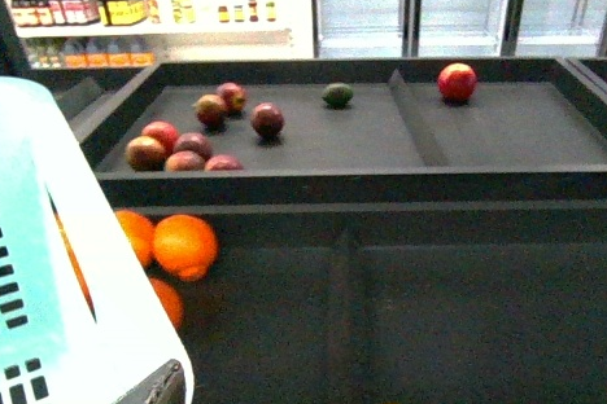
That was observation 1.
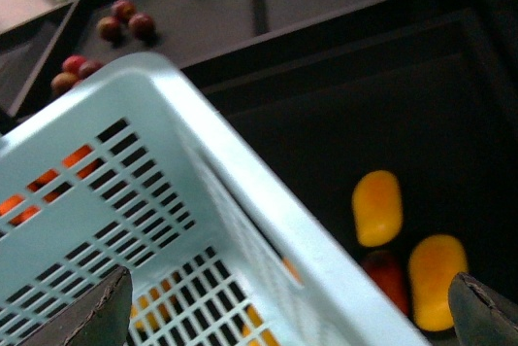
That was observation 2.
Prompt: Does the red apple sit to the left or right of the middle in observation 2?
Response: left

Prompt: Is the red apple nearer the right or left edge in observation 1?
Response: right

